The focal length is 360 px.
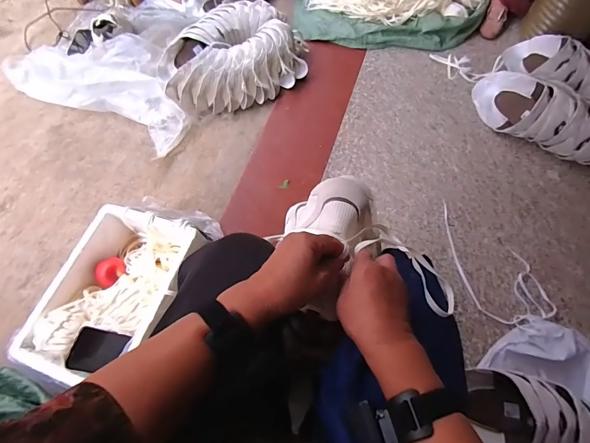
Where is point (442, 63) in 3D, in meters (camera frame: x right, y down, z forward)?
(0.492, -0.525, 1.165)

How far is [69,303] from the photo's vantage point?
781mm

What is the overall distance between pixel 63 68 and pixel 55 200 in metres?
0.486

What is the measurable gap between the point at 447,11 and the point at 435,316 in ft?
3.958

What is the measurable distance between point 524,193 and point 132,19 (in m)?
1.473

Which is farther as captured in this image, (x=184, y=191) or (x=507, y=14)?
(x=507, y=14)

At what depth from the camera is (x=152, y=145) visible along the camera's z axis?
1106 mm

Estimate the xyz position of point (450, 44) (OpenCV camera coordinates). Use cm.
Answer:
(54.4, -61.6, 121.8)

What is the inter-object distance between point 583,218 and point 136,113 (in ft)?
4.268

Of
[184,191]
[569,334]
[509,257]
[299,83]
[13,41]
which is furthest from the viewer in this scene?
[13,41]

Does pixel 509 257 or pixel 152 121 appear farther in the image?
pixel 152 121

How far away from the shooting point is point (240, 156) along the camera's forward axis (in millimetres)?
1064

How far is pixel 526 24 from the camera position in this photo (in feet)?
3.908

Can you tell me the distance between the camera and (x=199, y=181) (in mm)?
1023

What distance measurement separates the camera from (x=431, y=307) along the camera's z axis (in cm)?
42.9

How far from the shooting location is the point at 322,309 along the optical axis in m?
0.417

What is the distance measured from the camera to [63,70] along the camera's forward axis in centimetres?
122.5

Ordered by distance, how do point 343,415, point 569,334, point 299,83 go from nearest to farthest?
point 343,415, point 569,334, point 299,83

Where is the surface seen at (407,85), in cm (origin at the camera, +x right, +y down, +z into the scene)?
(36.6, -43.9, 113.8)

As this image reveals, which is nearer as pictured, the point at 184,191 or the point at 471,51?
the point at 184,191

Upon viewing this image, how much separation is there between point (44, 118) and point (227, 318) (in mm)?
1226

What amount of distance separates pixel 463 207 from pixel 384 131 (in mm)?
314

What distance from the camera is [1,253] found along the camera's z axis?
1019 millimetres
